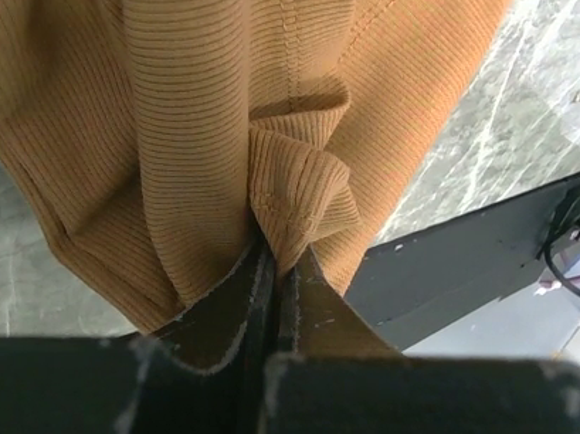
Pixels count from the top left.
Along the camera's viewing axis, the point at column 383, row 41 is 140mm out.
Of the point at column 233, row 4 and the point at column 118, row 421, the one with the larger depth is the point at column 233, row 4.
The point at column 233, row 4 lies at a distance from the point at column 216, row 37 of about 6mm.
Between the point at column 216, row 37 and the point at column 299, row 141, the greater distance from the camera belongs to the point at column 299, row 141.
The estimated depth of the point at column 265, row 170 from the camera is 124mm.
The camera is separated from the point at column 152, row 168 by 116mm.
Straight-line distance, the point at column 152, row 168 to the point at column 118, row 421: 88mm.
